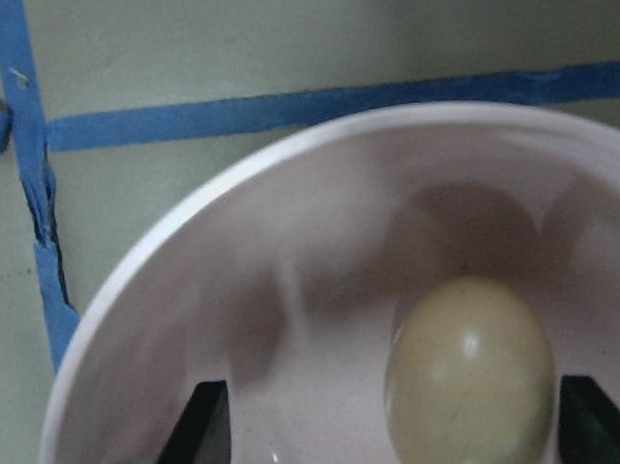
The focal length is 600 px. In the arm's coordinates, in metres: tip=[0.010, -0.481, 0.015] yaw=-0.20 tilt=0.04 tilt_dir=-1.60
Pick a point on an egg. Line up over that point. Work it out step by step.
Egg: pixel (471, 370)
Spot straight below the gripper: (390, 399)
Offset right in the image ≈ 0.017 m
Offset up in the image ≈ 0.016 m
Image right, in the arm's axes = (cos(yaw), sin(yaw)) = (cos(-0.20), sin(-0.20)) = (0.980, -0.199)
Image up, in the arm's axes = (-sin(yaw), cos(yaw)) = (0.199, 0.980)
Move = offset right × image right + offset up × image up = 0.017 × (0.980, -0.199) + 0.016 × (0.199, 0.980) = (0.020, 0.012) m
Goal = tip + move = (0.010, -0.481) + (0.020, 0.012) = (0.030, -0.469) m
Distance to move = √(0.020² + 0.012²) = 0.023 m
Lined up to begin with (within 0.02 m)? 0.023 ≥ 0.02, so no
